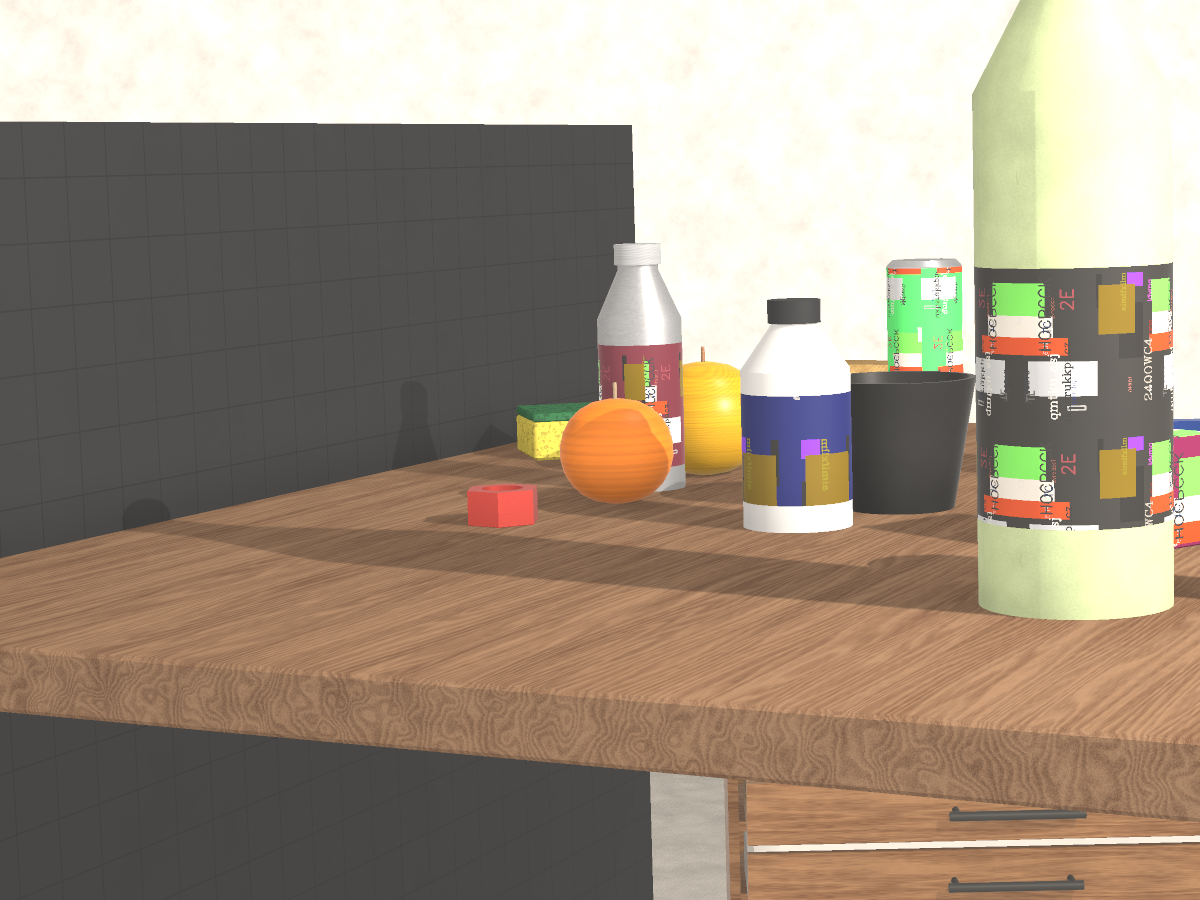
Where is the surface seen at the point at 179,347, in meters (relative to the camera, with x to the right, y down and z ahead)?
(-0.256, -0.062, 1.529)

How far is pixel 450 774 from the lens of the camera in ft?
6.01

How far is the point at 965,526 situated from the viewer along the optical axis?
1.40 m

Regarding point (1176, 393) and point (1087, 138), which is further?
point (1176, 393)

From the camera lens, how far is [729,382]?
1641 millimetres

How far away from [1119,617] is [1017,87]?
237mm

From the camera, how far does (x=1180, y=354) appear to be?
164.42 inches

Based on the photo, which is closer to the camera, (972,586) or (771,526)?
(972,586)

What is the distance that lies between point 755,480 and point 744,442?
0.02 m

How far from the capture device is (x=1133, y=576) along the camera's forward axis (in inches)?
43.64

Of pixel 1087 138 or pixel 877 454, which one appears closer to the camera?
pixel 1087 138

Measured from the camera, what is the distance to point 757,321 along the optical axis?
4.18m

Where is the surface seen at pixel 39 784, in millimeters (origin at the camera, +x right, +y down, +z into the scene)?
(-318, 190, 1423)

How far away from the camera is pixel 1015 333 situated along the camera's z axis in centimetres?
110.6

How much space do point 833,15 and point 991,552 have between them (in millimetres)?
3097

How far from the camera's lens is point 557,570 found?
128.8 centimetres

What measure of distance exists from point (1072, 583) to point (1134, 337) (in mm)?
111
